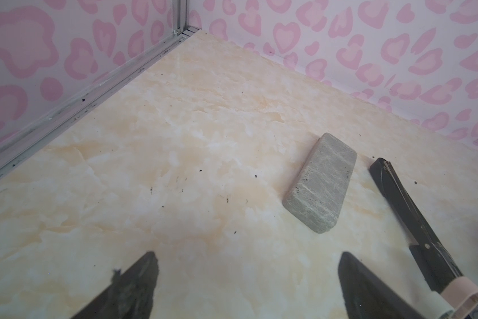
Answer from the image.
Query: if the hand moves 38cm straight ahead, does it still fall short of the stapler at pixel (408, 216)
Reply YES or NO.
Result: NO
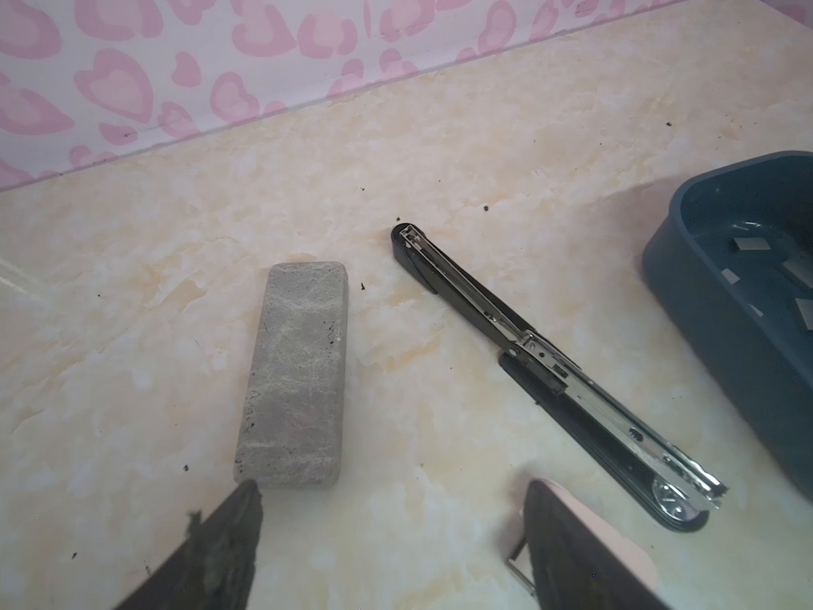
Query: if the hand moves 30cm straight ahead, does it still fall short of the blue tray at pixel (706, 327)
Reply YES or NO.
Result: NO
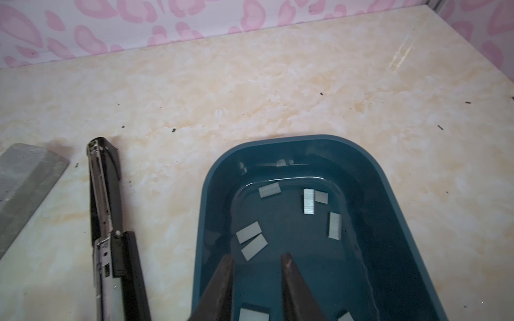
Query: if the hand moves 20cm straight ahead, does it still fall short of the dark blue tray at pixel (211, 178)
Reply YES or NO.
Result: NO
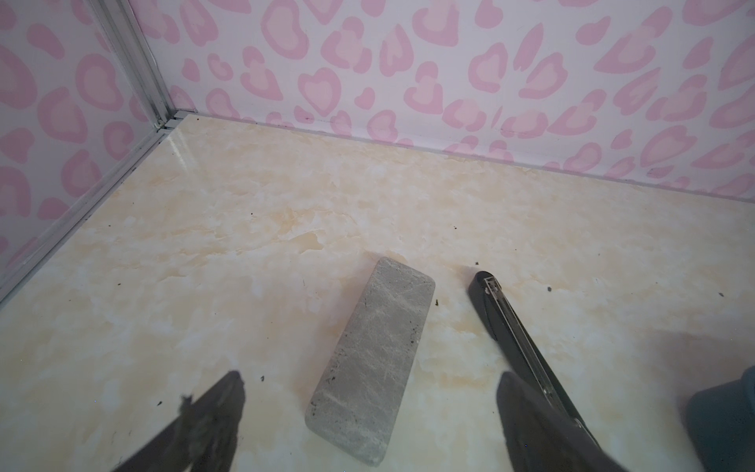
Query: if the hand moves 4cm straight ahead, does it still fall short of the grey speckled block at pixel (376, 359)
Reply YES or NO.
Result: YES
